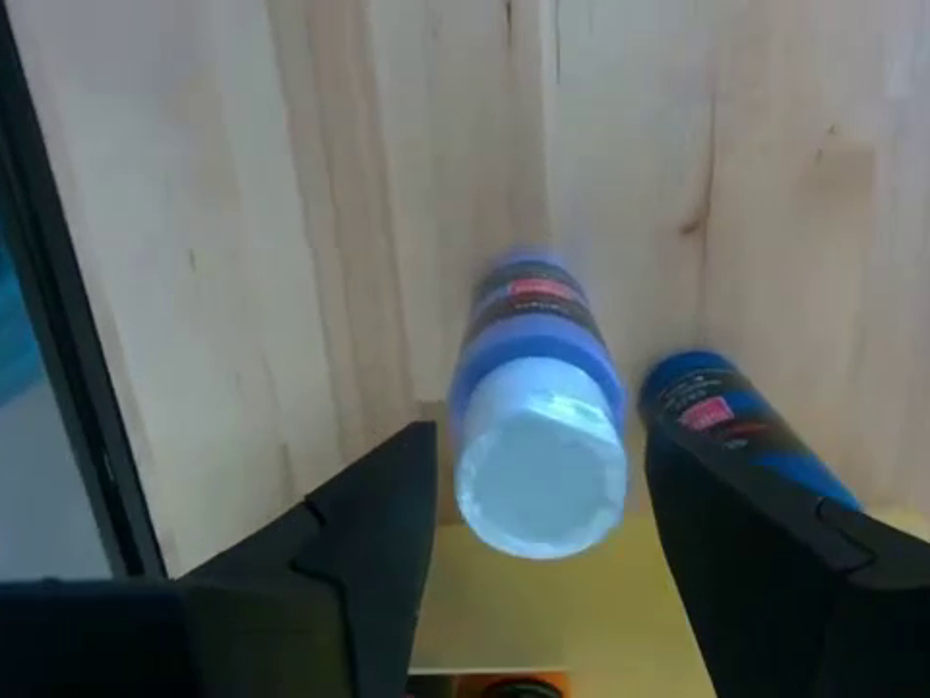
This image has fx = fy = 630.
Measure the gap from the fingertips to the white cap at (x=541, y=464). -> Around 1.6 cm
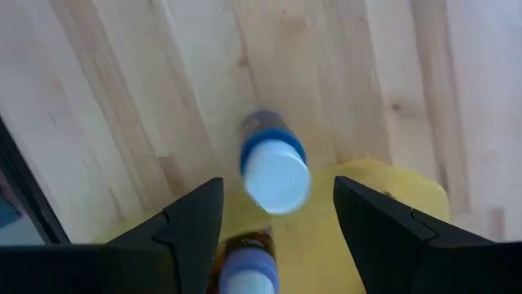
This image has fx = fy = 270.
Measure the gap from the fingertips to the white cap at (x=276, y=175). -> Around 0.7 cm
